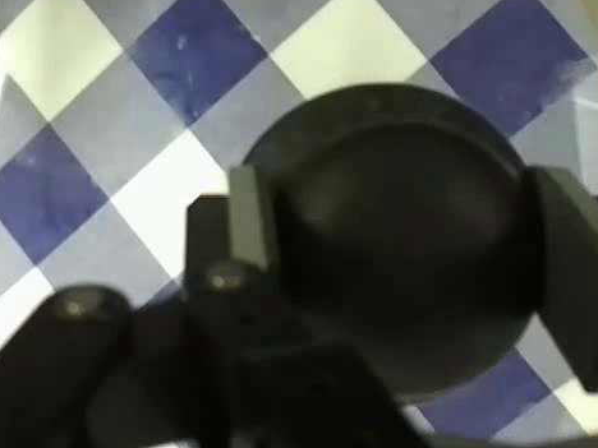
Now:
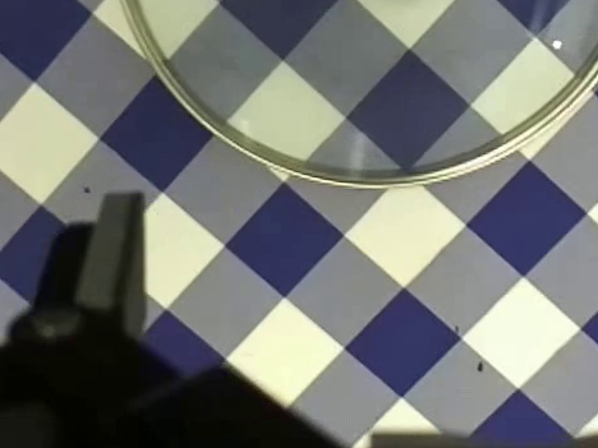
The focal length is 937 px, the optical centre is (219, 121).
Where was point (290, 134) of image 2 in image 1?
out of view
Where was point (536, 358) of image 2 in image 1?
out of view
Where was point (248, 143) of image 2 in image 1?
out of view
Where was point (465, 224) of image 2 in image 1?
out of view
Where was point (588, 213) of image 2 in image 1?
out of view
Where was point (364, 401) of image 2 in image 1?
out of view
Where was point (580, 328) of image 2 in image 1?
out of view
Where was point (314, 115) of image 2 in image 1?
out of view
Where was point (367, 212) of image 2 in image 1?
out of view
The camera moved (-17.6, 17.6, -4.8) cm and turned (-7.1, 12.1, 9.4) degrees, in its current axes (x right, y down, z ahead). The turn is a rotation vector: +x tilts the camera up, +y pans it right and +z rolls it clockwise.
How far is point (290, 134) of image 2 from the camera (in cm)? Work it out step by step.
In image 1: out of view, so can't triangulate
Depth by eye ≈ 44.4 cm
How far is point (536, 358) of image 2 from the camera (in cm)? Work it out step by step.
In image 1: out of view, so can't triangulate
Depth by eye ≈ 47.0 cm
